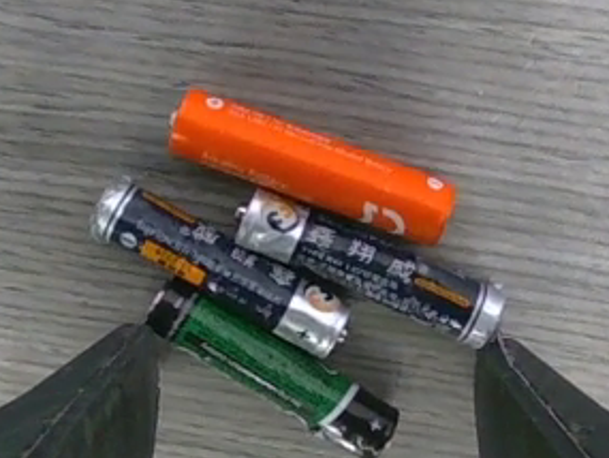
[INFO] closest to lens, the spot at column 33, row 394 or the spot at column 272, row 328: The spot at column 33, row 394
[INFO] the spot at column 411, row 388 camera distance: 153 mm
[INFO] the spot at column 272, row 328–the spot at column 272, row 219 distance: 17 mm
